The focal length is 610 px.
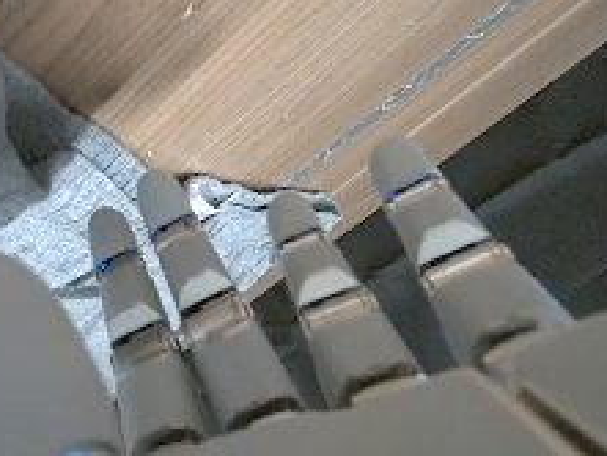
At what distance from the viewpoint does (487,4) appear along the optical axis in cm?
38.4

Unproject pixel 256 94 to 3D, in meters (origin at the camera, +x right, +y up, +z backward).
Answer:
(-0.023, 0.055, -0.287)

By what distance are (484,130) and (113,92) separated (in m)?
0.519

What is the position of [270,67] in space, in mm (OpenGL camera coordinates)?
(-16, 62, -273)

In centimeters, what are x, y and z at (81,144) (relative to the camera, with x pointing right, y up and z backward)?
(-7.8, 2.8, -20.9)

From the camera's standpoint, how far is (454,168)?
2.222 feet

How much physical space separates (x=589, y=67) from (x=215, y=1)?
53.6 cm

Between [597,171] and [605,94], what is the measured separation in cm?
6.4

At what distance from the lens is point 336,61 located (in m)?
0.313

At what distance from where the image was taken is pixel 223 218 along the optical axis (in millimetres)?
358

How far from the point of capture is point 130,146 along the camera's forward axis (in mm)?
246

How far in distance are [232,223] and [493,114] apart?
0.336 m

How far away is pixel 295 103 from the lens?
12.70 inches

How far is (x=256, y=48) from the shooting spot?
9.94 inches

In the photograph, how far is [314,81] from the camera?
315 millimetres

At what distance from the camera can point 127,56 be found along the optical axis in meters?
0.199

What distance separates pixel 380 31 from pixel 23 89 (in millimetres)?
193
